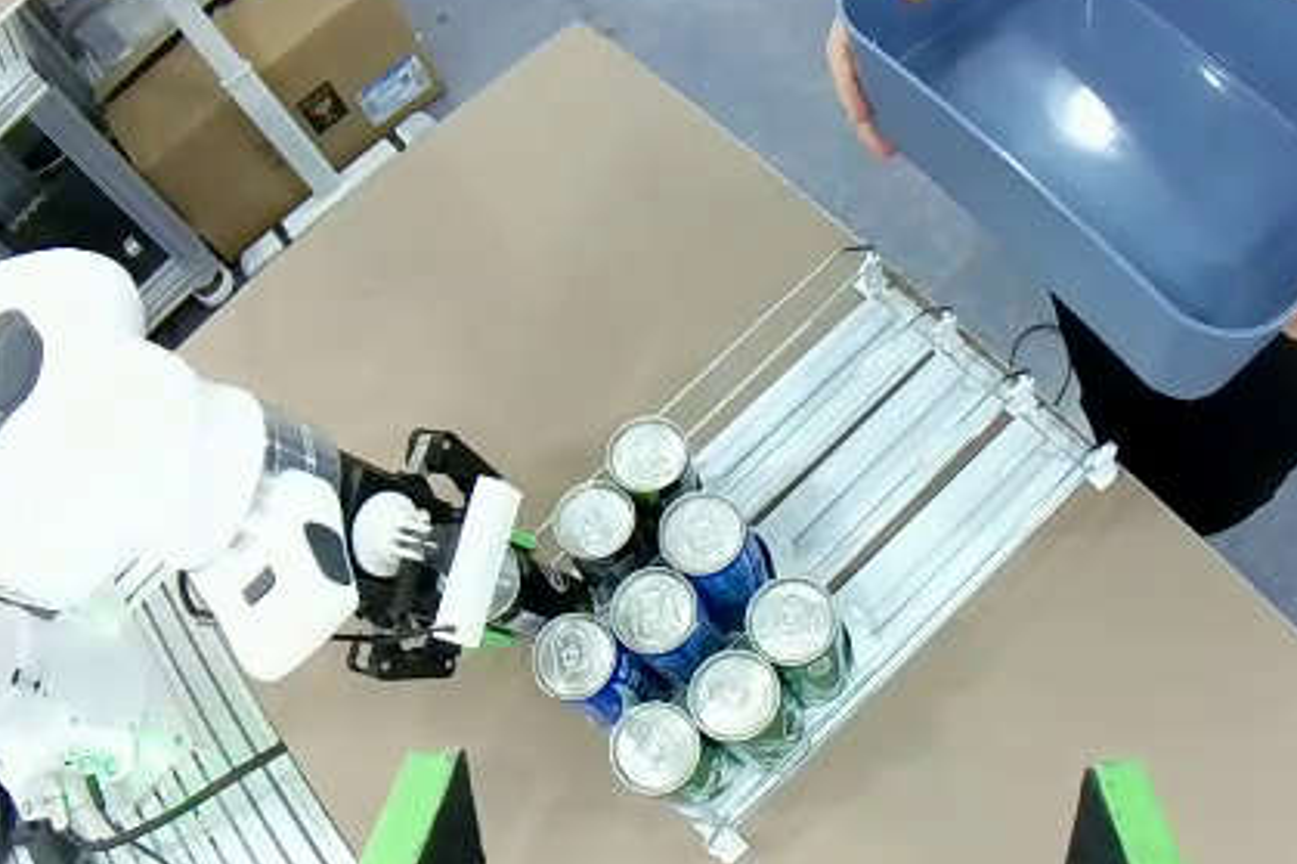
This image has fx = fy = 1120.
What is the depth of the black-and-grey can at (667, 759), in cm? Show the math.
Physical span ~ 5.0 cm
Edge pixels: (635, 792), (698, 728)
Apparent span = sqrt((698 - 635)**2 + (792 - 728)**2) = 90 px
Distance from the camera = focal length * physical span / apparent span = 1120 * 5.0 / 90 = 62.2 cm
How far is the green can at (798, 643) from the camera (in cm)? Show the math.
Physical span ~ 4.5 cm
Edge pixels: (772, 663), (837, 615)
Apparent span = sqrt((837 - 772)**2 + (663 - 615)**2) = 81 px
Distance from the camera = focal length * physical span / apparent span = 1120 * 4.5 / 81 = 62.2 cm
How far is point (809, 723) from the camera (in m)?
0.726
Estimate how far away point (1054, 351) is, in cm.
176.8
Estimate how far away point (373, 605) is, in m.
0.493
